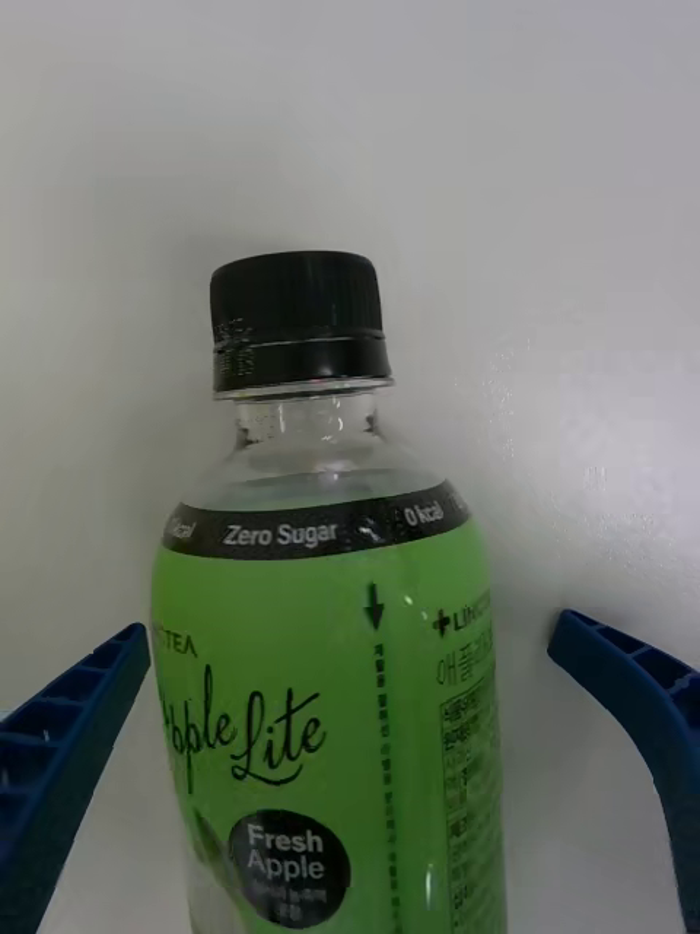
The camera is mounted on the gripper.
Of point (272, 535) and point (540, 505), point (540, 505) is lower.
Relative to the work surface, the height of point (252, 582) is 0.063 meters.
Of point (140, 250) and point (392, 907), point (392, 907) is higher.
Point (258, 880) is 0.066 meters above the work surface.
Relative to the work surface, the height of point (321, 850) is 0.066 meters.
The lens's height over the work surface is 0.136 meters.
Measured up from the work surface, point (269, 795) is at 0.066 meters.
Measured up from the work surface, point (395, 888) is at 0.064 meters.
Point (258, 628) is 0.065 meters above the work surface.
